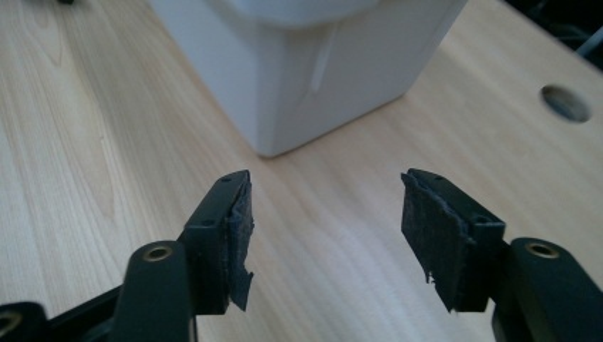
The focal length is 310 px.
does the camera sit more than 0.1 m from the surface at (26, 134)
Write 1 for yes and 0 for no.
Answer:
1
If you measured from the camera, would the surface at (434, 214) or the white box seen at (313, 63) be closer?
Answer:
That's the surface at (434, 214).
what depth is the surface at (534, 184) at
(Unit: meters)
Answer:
0.248 m.
